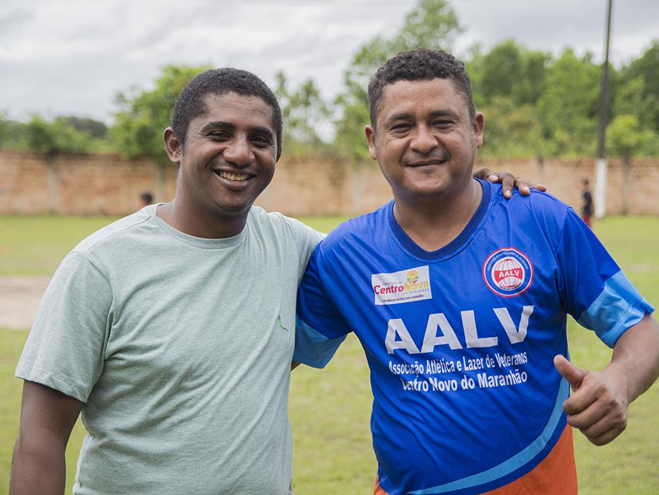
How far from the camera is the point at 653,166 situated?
31.1 metres

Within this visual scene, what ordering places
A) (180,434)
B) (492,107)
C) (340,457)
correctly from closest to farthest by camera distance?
1. (180,434)
2. (340,457)
3. (492,107)

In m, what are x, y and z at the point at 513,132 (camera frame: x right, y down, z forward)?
(10.85, -6.78, 39.28)

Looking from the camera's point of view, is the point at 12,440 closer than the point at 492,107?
Yes

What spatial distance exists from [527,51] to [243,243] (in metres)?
53.7

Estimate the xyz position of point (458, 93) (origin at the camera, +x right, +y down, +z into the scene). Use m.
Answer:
(0.47, -0.56, 2.41)

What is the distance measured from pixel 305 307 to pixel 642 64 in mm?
51615

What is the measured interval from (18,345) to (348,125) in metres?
28.8

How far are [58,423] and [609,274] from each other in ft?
6.04

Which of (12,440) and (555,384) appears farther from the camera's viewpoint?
(12,440)

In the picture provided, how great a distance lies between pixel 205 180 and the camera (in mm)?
2372

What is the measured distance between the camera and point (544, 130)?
44960mm

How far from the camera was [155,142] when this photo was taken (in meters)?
28.4

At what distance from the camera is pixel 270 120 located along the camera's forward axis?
8.06 feet

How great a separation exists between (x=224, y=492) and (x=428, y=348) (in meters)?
0.82

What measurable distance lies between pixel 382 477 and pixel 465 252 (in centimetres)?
88

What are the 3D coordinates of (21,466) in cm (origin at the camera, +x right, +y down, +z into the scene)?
(-94, 67, 205)

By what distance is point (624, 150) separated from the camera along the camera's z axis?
34.8 m

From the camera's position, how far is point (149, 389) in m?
2.17

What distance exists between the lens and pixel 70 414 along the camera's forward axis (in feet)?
7.01

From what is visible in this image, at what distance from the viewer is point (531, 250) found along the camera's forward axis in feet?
7.38

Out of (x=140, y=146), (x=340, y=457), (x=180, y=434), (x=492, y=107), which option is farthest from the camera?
(x=492, y=107)

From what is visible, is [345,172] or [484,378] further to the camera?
[345,172]
